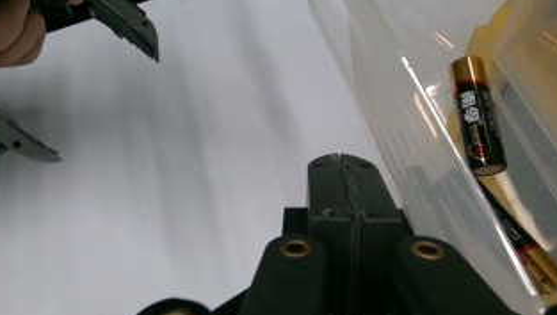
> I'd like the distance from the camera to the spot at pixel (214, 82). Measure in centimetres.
34.0
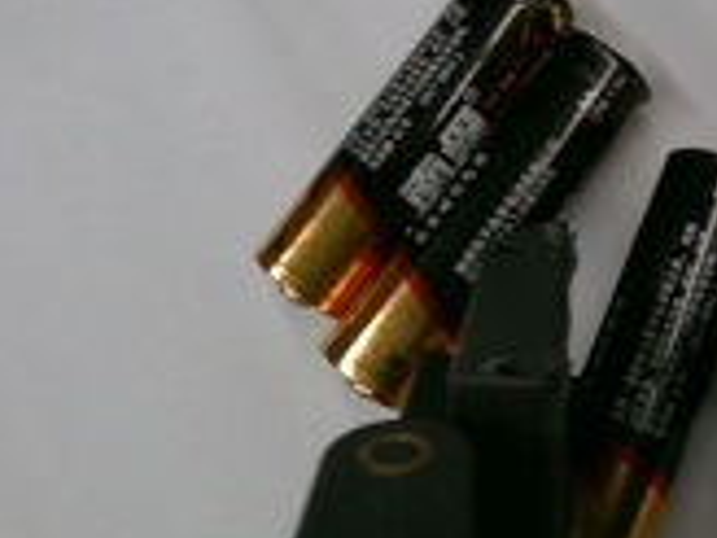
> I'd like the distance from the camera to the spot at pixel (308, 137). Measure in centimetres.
13.6
